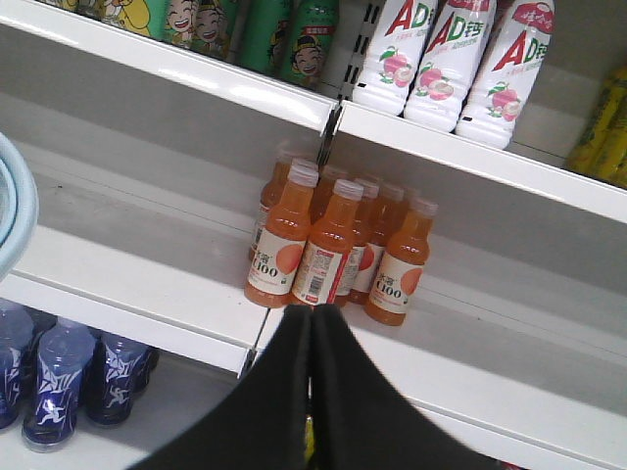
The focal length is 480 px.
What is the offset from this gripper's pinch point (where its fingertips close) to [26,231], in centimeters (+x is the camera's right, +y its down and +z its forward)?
(-14.5, -2.4, 12.9)

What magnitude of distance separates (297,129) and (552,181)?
17.88 inches

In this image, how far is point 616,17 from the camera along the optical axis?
735 millimetres

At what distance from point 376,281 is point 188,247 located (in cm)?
30.2

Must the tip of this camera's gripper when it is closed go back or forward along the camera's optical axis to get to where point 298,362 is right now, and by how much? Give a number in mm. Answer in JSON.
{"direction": "back", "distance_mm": 33}

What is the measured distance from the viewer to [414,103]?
560mm

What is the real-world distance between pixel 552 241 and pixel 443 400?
1.346 ft

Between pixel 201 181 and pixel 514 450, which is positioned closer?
pixel 514 450

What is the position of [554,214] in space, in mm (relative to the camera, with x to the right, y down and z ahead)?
(416, -10, 836)

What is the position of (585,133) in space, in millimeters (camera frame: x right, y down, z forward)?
(432, -138, 772)

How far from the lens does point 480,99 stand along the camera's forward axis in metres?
0.551

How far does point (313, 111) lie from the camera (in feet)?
1.583

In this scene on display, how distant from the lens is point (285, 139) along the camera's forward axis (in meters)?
0.840

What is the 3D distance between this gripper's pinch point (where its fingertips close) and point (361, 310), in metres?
0.647

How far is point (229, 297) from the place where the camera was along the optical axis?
66.2cm

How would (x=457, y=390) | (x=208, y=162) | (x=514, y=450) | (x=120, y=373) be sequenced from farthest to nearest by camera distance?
(x=208, y=162) > (x=120, y=373) > (x=457, y=390) > (x=514, y=450)

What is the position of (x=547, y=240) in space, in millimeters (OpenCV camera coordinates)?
(409, 35, 848)

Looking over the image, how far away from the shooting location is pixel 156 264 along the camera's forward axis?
686 millimetres

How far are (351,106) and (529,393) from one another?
0.480 metres

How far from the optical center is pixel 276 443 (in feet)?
0.207

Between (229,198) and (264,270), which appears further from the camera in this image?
(229,198)

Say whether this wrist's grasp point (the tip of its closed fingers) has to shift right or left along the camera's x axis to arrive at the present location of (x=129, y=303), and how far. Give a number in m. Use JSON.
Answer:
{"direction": "left", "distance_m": 0.214}

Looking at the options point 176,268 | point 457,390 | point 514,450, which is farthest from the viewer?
point 176,268

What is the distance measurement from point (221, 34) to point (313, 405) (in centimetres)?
69.0

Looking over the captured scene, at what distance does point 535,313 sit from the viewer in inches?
34.58

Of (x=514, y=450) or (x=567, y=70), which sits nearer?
(x=514, y=450)

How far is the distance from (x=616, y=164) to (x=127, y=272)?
676 mm
